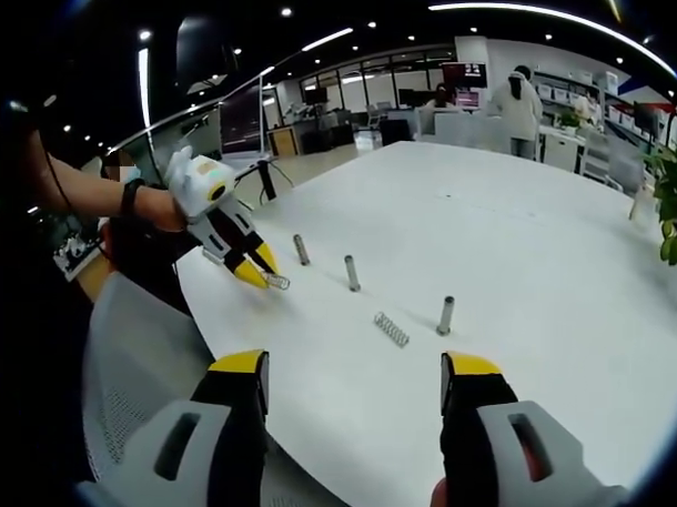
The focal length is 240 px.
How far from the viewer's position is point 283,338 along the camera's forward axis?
0.964 feet

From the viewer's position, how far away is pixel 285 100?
17.158ft

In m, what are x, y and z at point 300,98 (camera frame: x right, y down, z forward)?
(-1.074, -4.160, 5.260)

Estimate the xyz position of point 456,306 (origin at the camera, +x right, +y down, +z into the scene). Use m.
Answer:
(0.155, 0.070, 0.276)

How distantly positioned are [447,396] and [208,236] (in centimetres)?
28.8

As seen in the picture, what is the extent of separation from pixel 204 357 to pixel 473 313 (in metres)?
0.398

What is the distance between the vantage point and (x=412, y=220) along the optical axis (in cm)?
46.8

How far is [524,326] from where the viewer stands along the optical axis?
0.219 m

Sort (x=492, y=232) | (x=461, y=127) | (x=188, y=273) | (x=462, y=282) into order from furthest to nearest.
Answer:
1. (x=461, y=127)
2. (x=188, y=273)
3. (x=492, y=232)
4. (x=462, y=282)

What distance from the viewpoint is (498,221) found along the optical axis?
407 mm

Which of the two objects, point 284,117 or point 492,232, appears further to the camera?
point 284,117

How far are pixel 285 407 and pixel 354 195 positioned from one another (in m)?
0.534

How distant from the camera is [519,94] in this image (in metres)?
1.346

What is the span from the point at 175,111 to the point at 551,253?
282.56 inches

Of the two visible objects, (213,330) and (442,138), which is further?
(442,138)

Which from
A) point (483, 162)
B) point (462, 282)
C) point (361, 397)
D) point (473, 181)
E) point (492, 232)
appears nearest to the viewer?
point (361, 397)

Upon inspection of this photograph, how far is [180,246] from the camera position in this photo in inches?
36.20

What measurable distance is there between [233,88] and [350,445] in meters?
7.013

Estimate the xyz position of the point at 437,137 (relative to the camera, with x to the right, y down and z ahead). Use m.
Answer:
(0.547, -0.653, 1.112)

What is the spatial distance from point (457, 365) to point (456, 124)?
4.500 feet

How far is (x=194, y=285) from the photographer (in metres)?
0.432

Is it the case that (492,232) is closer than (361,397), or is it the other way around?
(361,397)

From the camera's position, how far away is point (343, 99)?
5.103m
